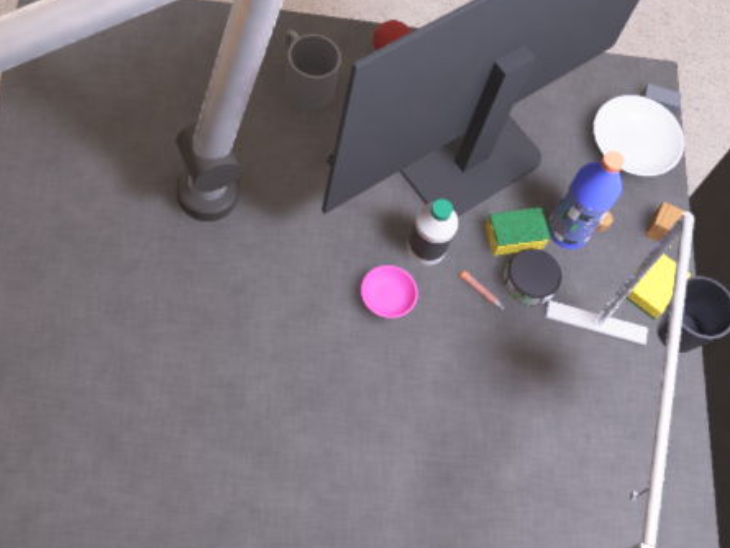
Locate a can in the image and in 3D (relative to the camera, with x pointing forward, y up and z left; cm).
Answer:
(532, 276), at (165.2, -0.4, -25.4)

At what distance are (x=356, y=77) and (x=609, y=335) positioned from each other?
0.626 m

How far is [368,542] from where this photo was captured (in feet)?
4.871

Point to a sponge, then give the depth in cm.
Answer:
(517, 230), 167.9 cm

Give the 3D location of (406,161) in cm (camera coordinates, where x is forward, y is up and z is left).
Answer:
(161.5, 16.6, -6.1)

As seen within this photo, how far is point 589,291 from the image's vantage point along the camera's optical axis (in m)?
1.695

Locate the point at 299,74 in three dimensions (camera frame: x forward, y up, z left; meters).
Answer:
(1.689, 0.307, 0.101)

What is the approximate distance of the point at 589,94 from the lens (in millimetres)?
1855

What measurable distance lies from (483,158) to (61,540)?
85.0 centimetres

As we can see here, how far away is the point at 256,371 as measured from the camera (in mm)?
1566

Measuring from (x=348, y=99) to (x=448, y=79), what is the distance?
0.651 feet

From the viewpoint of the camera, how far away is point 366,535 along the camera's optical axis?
1.488 m

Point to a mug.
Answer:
[310, 61]

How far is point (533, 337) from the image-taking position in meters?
1.649

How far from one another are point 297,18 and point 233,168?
0.406 metres

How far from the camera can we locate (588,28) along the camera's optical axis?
164.0 cm

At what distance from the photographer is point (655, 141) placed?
182.7 cm
